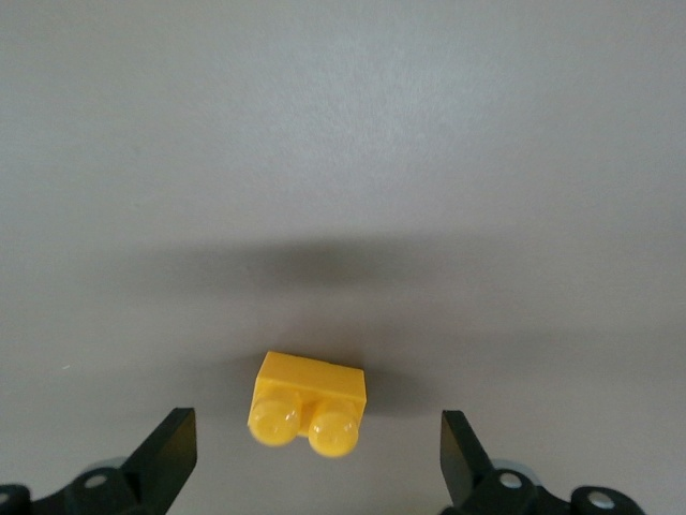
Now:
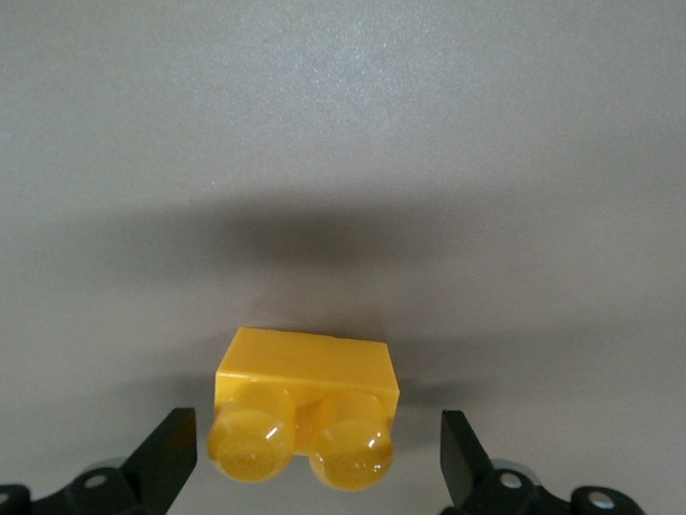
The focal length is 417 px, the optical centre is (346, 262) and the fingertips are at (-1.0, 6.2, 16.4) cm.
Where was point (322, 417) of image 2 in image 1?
[318, 411]
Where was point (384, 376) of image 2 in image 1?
[359, 390]
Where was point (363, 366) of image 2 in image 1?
[346, 383]
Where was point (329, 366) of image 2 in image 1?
[325, 381]
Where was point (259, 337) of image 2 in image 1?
[283, 357]
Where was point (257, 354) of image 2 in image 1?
[281, 368]
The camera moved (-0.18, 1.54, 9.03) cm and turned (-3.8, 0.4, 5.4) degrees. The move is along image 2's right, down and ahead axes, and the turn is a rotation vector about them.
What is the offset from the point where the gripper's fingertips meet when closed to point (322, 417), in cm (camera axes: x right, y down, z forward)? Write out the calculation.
Match in image 1: (318, 411)
Lens distortion: small
Corrected for the turn = (318, 411) rotated by (3.8, -0.4, -5.4) degrees = (328, 383)
Parallax in y = 383 - 417 = -34 px
Pixels from centre = 383 - 262 = 121 px
Depth = (focal length * move down - pixels from centre * move ahead) / parallax = (417 * 1.54 - 121 * 9.03) / (-34) = (642.18 - 1092.63) / (-34) = -450.45 / (-34) = 13.2 cm
Right of the camera = (x - centre x) * depth / focal length = (322 - 346) * 13.2 / 417 = -0.8 cm
Down from the camera = (y - centre y) * depth / focal length = (417 - 262) * 13.2 / 417 = 4.9 cm
From the fingertips = (right, down, depth) - fingertips = (-0.8, 4.9, 13.2) - (-1.0, 6.2, 16.4) = (0.2, -1.3, -3.2) cm
Between the fingers? maybe
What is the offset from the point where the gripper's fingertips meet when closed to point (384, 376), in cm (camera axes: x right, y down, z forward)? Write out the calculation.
Match in image 1: (359, 390)
Lens distortion: small
Corrected for the turn = (359, 390) rotated by (3.8, -0.4, -5.4) degrees = (366, 359)
Parallax in x = 366 - 384 = -18 px
Pixels from centre = 366 - 346 = 20 px
Depth = (focal length * move right - pixels from centre * move ahead) / parallax = (417 * (-0.18) - 20 * 9.03) / (-18) = (-75.06 - 180.6) / (-18) = -255.66 / (-18) = 14.2 cm
Right of the camera = (x - centre x) * depth / focal length = (384 - 346) * 14.2 / 417 = 1.3 cm
Down from the camera = (y - centre y) * depth / focal length = (376 - 262) * 14.2 / 417 = 3.9 cm
From the fingertips = (right, down, depth) - fingertips = (1.3, 3.9, 14.2) - (-1.0, 6.2, 16.4) = (2.3, -2.3, -2.2) cm
Between the fingers? no
